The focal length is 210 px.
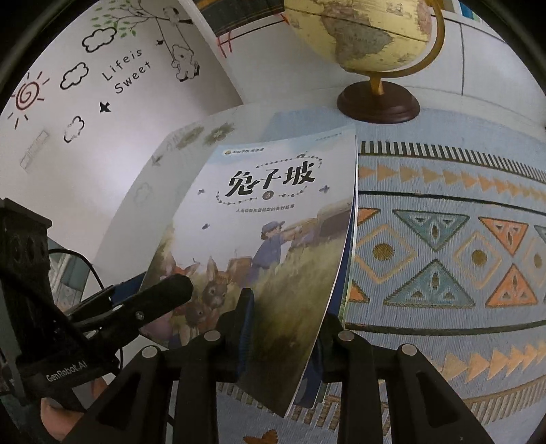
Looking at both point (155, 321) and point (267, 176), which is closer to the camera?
point (155, 321)

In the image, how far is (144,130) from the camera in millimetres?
1138

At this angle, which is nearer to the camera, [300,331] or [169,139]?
[300,331]

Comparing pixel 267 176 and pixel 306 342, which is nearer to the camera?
pixel 306 342

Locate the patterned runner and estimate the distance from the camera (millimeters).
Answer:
(444, 246), 141 millimeters

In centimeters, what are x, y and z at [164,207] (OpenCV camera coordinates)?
(-19.7, -6.2, 33.3)

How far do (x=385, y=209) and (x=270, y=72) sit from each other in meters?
0.372

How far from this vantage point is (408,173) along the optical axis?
18.6 cm

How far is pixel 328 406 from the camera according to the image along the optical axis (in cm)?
12.1

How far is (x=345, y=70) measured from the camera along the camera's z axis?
0.230m

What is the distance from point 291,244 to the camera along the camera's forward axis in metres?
0.136

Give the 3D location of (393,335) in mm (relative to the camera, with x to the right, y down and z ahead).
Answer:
(89, 70, 130)

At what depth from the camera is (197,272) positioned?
6.03 inches

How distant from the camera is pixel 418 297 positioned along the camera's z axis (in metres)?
0.134

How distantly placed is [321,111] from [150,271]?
0.328m

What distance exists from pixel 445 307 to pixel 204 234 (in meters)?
0.208

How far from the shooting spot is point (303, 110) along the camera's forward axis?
309mm
